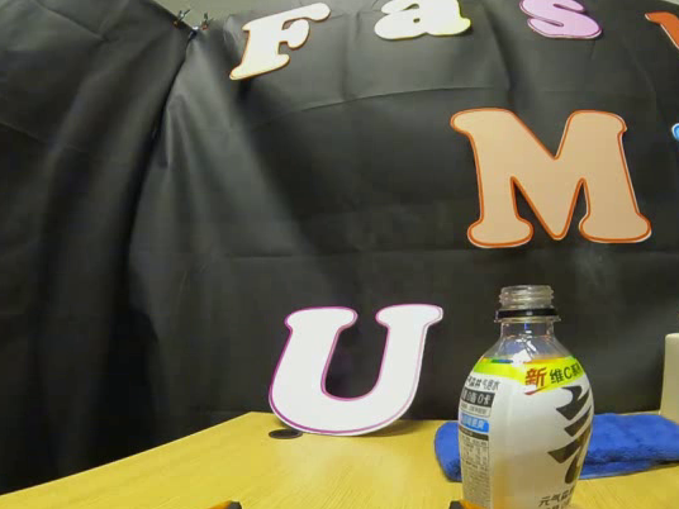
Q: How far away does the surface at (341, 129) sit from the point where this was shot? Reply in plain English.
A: 74.5 cm, roughly.
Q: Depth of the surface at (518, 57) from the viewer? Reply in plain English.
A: Depth: 67.5 cm.
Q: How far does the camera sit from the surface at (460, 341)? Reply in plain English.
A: 61.5 cm from the camera.
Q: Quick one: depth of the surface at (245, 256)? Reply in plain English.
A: Around 72.7 cm.
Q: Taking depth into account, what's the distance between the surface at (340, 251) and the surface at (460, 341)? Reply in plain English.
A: My estimate is 26.8 cm.
